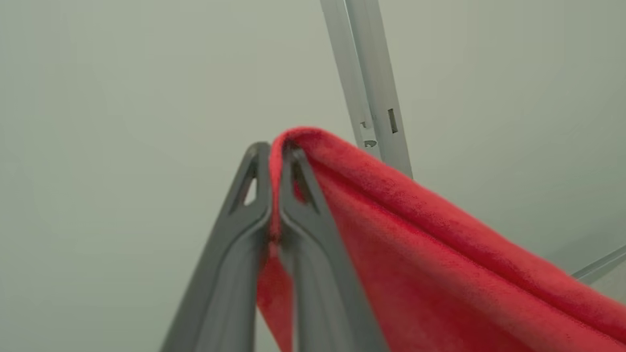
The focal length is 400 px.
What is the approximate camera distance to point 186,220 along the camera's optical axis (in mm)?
470

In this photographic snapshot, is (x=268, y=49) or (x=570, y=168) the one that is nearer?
(x=268, y=49)

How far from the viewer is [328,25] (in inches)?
18.33

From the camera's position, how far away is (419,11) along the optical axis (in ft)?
1.67

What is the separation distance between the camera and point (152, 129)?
42.1 centimetres

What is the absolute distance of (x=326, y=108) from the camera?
1.624 feet

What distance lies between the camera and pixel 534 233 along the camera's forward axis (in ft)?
2.31

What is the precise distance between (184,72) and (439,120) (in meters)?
0.36

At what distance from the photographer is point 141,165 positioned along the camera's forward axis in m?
0.43

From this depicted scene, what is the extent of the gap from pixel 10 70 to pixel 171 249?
269mm

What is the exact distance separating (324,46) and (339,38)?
0.076 ft

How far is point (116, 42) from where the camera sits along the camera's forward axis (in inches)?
14.96

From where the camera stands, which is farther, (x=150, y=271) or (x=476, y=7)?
(x=476, y=7)

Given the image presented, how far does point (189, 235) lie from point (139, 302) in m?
0.11

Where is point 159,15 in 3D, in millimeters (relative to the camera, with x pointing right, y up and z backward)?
(-164, 172, -388)

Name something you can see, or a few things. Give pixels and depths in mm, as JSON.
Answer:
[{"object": "pale metal post", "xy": [353, 19], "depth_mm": 479}]

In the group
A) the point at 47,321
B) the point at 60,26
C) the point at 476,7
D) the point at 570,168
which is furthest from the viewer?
the point at 570,168

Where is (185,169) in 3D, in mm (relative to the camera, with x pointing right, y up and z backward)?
(-151, 7, -450)
